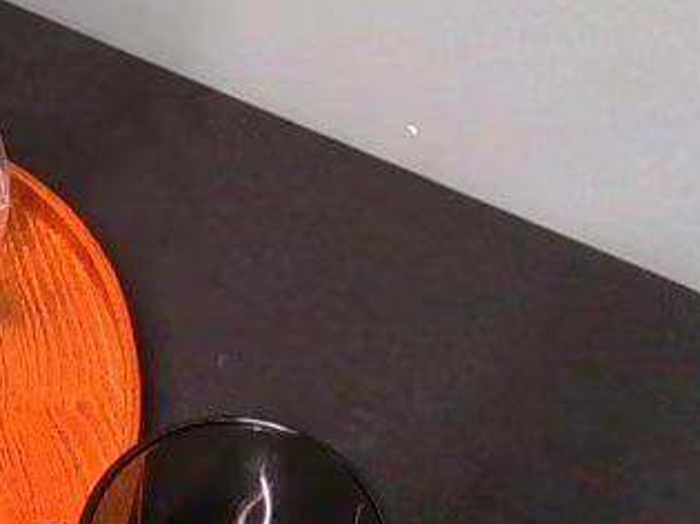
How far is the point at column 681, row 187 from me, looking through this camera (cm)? 33.5 centimeters
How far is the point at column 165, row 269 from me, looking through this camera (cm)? 32.2 centimeters
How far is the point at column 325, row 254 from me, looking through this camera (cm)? 33.8 centimeters
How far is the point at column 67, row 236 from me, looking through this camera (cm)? 31.2 centimeters
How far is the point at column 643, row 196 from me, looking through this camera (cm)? 34.5 centimeters
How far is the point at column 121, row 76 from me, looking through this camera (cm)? 42.6 centimeters
